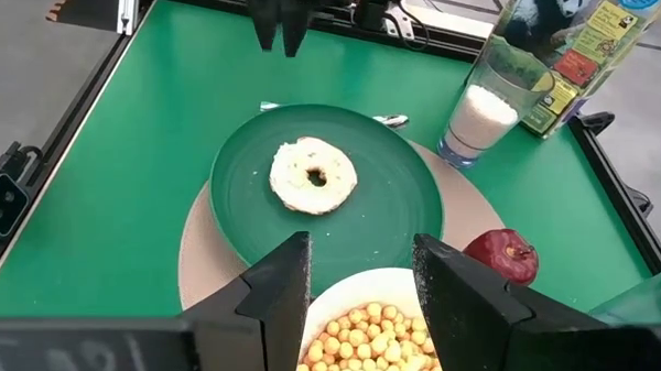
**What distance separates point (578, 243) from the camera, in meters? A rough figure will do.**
Close to 0.47 meters.

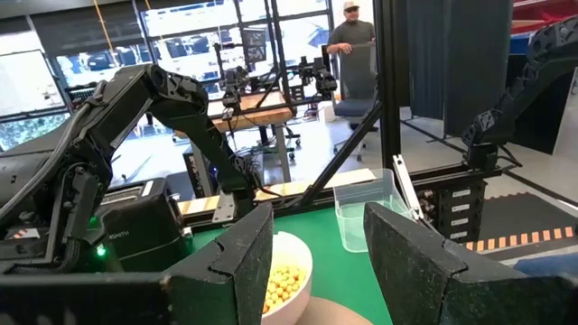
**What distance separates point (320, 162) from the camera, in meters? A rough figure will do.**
Close to 3.22 meters.

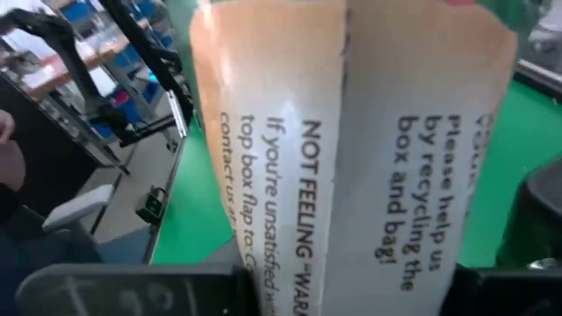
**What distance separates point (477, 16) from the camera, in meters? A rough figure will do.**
Close to 0.04 meters.

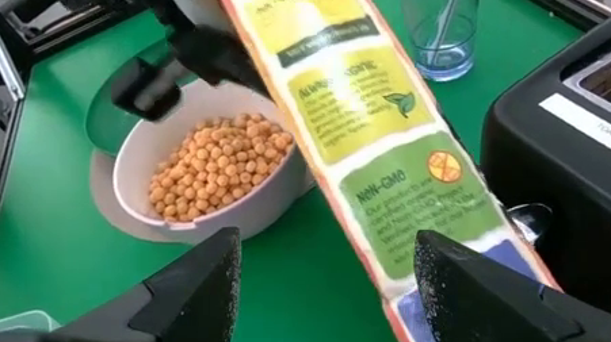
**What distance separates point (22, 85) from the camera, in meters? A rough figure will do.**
Close to 0.79 meters.

